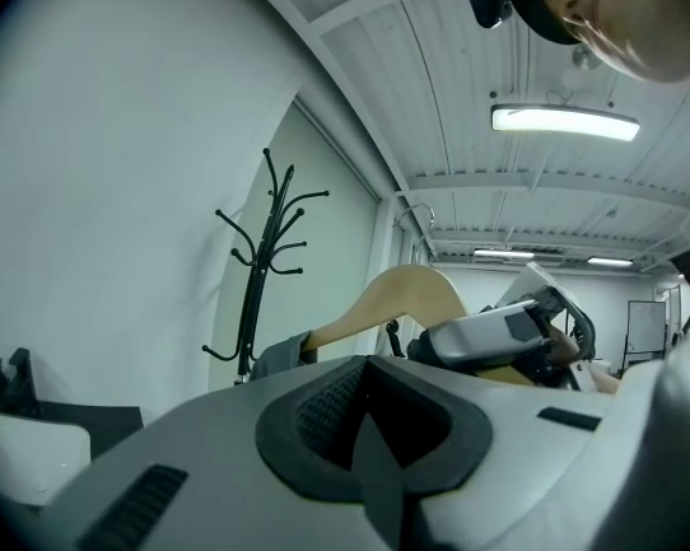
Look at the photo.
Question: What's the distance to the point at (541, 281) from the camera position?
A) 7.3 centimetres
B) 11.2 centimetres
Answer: B

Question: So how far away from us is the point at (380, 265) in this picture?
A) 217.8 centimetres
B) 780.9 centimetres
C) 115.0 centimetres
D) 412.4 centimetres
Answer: A

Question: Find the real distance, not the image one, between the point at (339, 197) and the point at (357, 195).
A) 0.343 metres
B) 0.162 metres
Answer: A

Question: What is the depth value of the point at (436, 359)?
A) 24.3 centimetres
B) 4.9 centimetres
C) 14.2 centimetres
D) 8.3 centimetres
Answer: D

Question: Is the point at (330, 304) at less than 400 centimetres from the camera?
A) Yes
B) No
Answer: A

